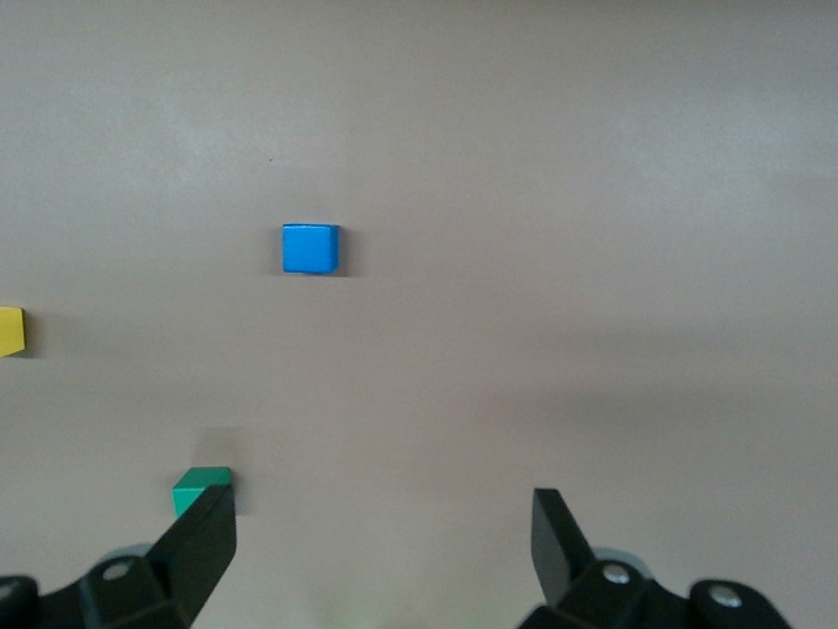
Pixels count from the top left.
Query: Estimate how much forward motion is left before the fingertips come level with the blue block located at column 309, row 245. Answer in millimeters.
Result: 368
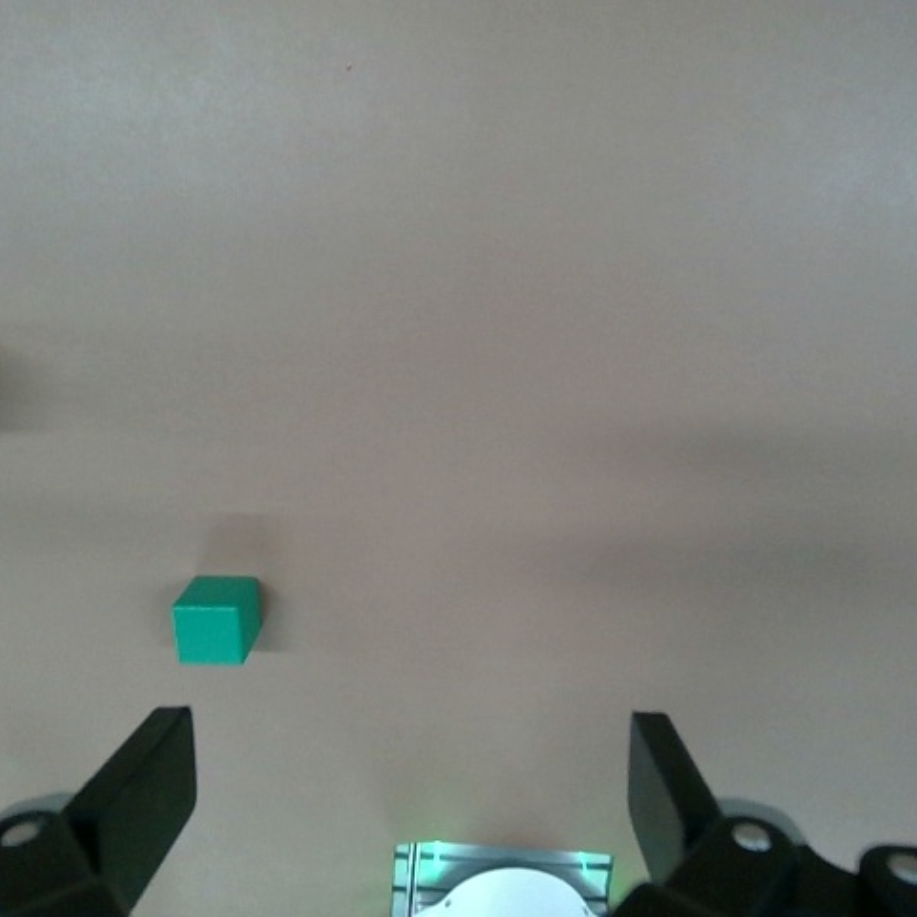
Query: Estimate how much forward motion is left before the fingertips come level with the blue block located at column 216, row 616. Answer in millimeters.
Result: 361
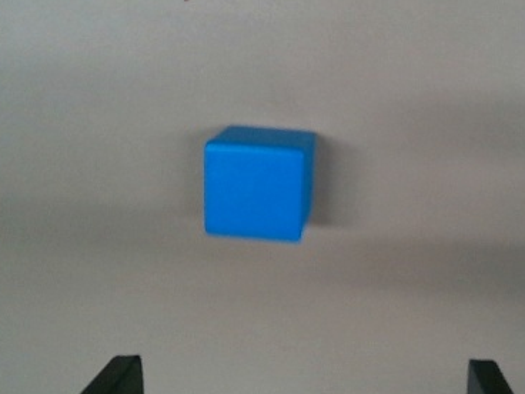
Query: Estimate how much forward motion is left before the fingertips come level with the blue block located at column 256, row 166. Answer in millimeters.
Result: 116
